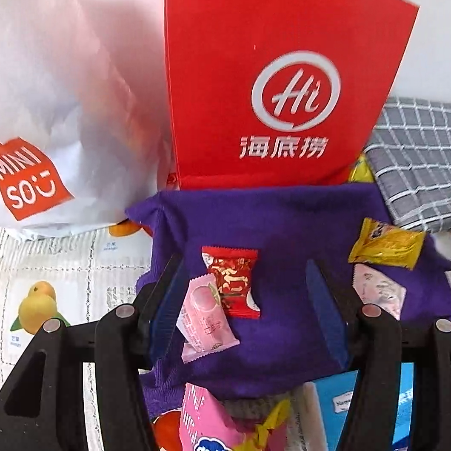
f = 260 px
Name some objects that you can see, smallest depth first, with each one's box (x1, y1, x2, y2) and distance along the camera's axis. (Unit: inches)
pink snack packet: [177, 274, 240, 363]; 7.9 in
red snack packet: [202, 246, 260, 319]; 9.5 in
yellow snack packet: [348, 218, 425, 270]; 10.5 in
yellow snack packet: [348, 153, 375, 183]; 13.4 in

